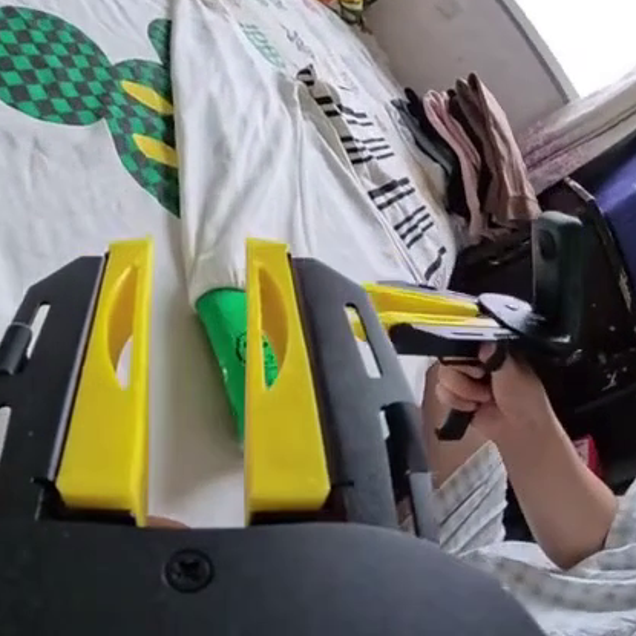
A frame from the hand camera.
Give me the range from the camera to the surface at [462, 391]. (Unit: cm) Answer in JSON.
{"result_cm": 30.1}
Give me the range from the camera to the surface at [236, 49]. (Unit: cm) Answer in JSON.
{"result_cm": 39.8}
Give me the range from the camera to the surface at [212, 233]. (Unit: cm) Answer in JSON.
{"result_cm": 26.3}
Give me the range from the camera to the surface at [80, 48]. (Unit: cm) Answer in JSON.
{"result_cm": 23.2}
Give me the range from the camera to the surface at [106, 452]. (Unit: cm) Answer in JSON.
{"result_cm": 6.5}
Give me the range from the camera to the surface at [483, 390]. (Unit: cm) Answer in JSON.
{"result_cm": 30.0}
